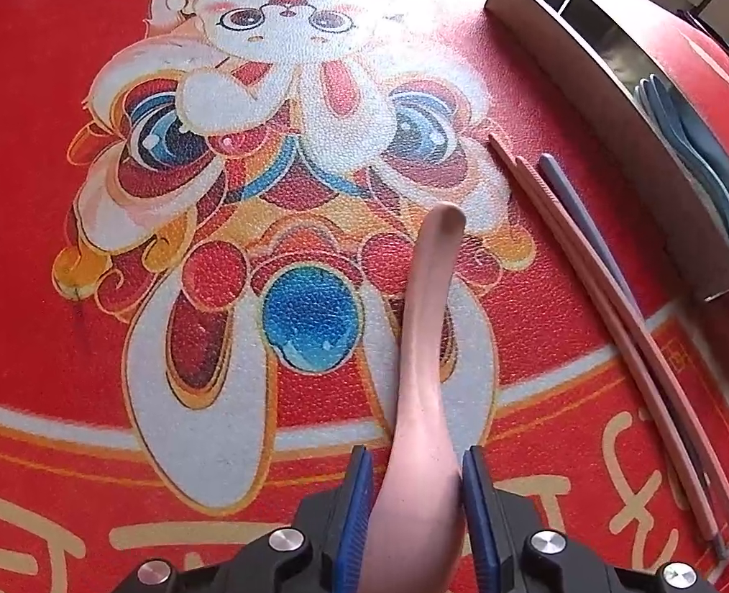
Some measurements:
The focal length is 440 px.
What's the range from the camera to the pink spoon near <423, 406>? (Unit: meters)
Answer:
0.132
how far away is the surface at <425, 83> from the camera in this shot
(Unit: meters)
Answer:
0.217
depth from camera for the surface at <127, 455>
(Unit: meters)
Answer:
0.118
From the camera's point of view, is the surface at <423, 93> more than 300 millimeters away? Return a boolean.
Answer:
false
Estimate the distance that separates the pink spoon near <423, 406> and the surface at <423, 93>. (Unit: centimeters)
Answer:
16.1
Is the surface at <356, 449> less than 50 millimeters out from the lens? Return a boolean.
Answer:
false
